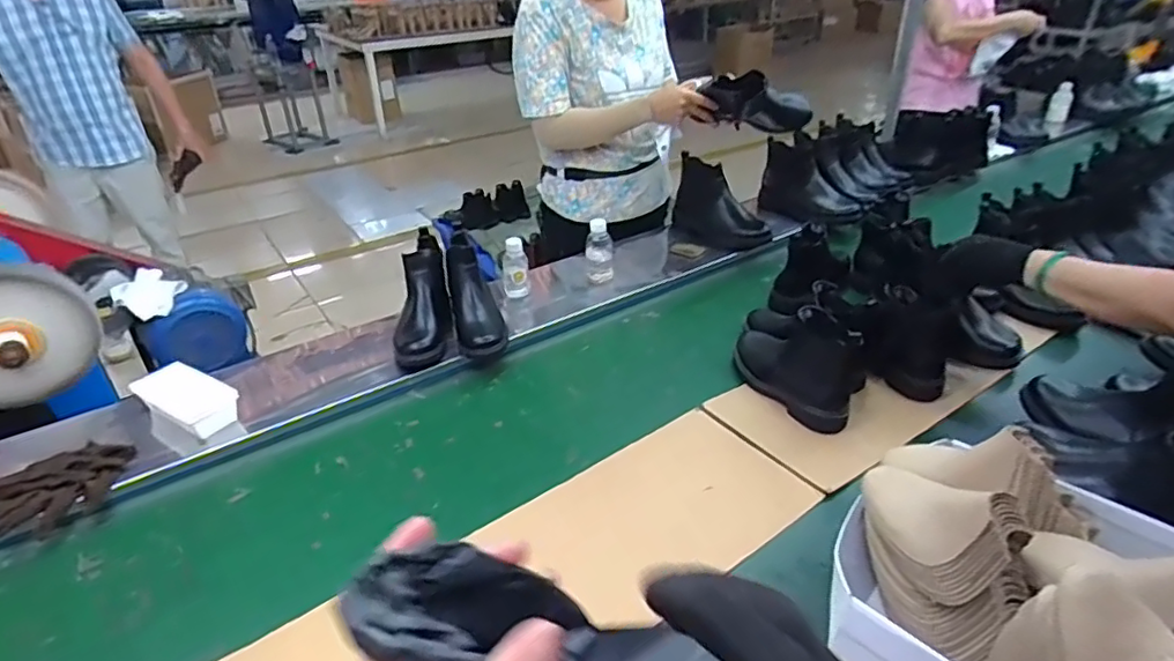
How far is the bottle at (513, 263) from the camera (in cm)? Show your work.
Opposite edges: (514, 236), (516, 298)
Real size ≈ 12.6 cm
Size in the image = √((516 − 514)² + (298 − 236)²) = 62 px
Focal length ≈ 650 px
Distance = focal length × real size / size in the image = 650 × 12.6 / 62 = 132.1 cm
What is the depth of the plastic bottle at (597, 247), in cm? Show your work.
Opposite edges: (598, 217), (600, 284)
Real size ≈ 13.8 cm
Size in the image = √((600 − 598)² + (284 − 217)²) = 67 px
Distance = focal length × real size / size in the image = 650 × 13.8 / 67 = 133.9 cm
